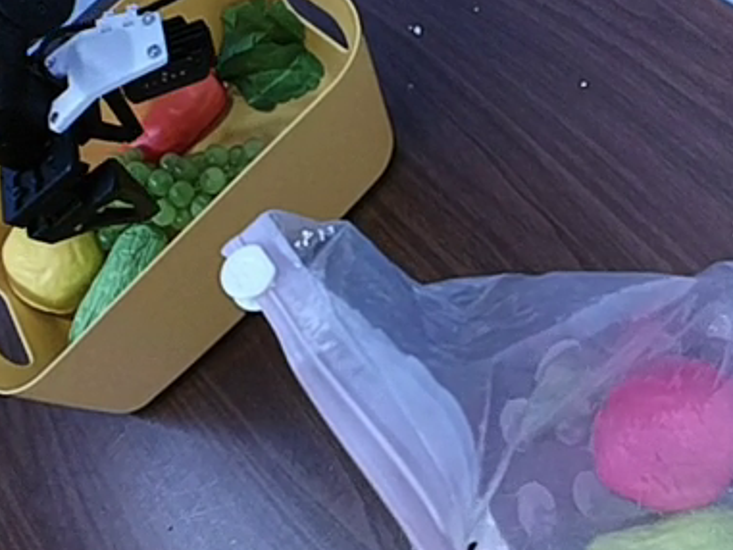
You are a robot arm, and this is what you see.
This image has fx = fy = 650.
Input: Give me the depth of the point at (682,402). No need to be exact. Tell me briefly.
Output: I'd say 28cm.
Input: Is the point at (329,54) at a shallower depth than the point at (310,533)?
Output: No
Input: From the camera, how far is the point at (220,156)? No need to be exact. Tell me briefly.
Output: 45cm, roughly.
Input: What's the distance to the point at (99,464) from the camera position? No need to be exact. Tell me briefly.
Output: 42cm from the camera.
Input: How far does the camera sit from the point at (41,145)? No need to be exact. Tell me briefly.
Output: Looks like 32cm.
Input: Would you say the point at (647,172) sits under 18cm away from the camera?
Output: No
Input: How much is the distance from the point at (647,172) to the point at (310,533)? No need to be exact. Tell me briefly.
Output: Roughly 30cm in a straight line.
